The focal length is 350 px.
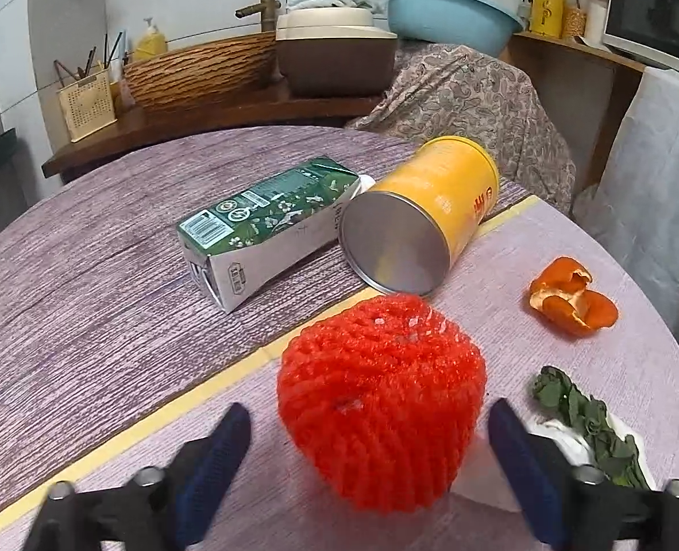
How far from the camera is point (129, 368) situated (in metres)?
0.170

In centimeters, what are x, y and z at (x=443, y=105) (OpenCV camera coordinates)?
(19.7, -34.3, 62.6)

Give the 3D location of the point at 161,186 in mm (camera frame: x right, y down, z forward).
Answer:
(-189, -97, 334)

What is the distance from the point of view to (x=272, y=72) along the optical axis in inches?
27.94

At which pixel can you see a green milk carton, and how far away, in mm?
(259, 228), 184 mm

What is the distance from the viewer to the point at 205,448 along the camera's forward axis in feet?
0.260

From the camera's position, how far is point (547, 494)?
0.058 metres

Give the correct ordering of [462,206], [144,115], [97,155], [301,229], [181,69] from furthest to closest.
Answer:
[144,115]
[97,155]
[181,69]
[301,229]
[462,206]

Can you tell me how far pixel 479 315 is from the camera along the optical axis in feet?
0.640

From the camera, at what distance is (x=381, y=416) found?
0.292 ft

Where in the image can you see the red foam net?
[382,407]

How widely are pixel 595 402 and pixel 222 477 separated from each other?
152 millimetres

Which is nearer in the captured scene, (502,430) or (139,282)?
(502,430)

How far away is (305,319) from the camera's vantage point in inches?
7.67

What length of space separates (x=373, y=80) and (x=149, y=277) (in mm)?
561

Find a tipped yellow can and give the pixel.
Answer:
(420, 211)

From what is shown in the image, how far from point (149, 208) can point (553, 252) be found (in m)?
0.358

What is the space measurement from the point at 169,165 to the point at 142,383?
307 mm

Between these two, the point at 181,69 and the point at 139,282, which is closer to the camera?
the point at 139,282

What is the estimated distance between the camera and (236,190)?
31.2 centimetres
